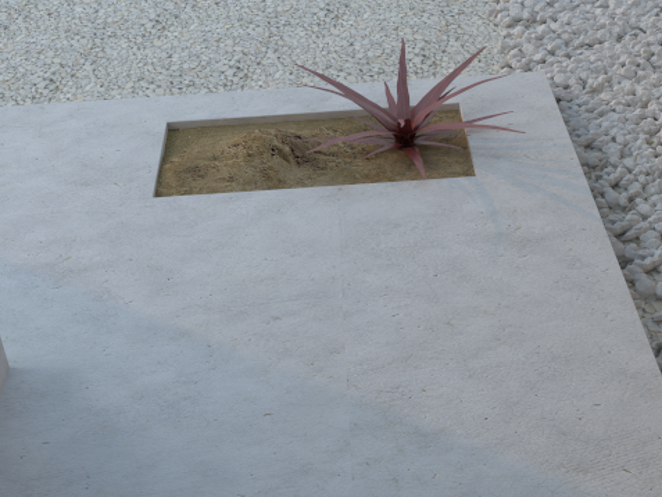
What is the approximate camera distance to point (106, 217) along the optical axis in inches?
152

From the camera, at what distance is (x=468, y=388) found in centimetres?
298

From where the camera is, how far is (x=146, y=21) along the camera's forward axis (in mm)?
5585

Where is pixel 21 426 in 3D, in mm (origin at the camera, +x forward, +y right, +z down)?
(2971, -750, 431)

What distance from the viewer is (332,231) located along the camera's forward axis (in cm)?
369

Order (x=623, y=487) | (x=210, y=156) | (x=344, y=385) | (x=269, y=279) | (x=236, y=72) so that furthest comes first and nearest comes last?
(x=236, y=72) → (x=210, y=156) → (x=269, y=279) → (x=344, y=385) → (x=623, y=487)

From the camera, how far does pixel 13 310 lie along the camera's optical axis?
343 centimetres

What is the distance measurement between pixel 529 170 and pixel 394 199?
453 millimetres

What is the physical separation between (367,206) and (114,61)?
1831mm

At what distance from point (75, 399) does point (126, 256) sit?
2.24 feet

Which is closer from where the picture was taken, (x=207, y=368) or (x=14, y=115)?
(x=207, y=368)

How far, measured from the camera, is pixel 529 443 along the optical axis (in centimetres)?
278

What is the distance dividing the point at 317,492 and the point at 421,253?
1044 millimetres

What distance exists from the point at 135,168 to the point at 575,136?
150 cm

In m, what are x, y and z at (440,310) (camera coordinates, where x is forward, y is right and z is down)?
(3.28, 0.29, 0.16)

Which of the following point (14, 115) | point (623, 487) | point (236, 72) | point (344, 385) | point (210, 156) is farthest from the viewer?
point (236, 72)

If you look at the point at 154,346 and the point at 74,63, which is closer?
the point at 154,346

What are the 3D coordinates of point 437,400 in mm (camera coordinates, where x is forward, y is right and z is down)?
(2945, 258, 365)

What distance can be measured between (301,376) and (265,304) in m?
0.36

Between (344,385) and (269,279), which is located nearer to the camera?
(344,385)

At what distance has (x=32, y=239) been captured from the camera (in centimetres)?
376

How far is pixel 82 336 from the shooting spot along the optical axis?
3291mm

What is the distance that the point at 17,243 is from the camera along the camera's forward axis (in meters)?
3.75
